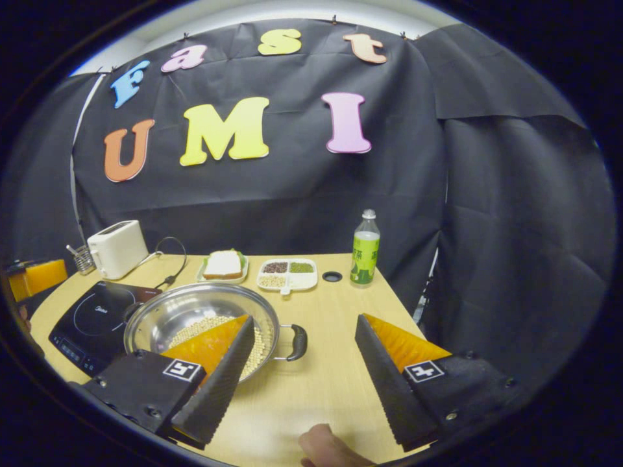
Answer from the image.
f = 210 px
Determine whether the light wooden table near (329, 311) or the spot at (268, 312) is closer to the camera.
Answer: The spot at (268, 312).
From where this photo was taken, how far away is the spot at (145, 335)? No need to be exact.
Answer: Around 9 in.
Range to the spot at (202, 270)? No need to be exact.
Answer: Around 22 in.
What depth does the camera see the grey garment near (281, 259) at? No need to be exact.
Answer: I can't spot any grey garment.
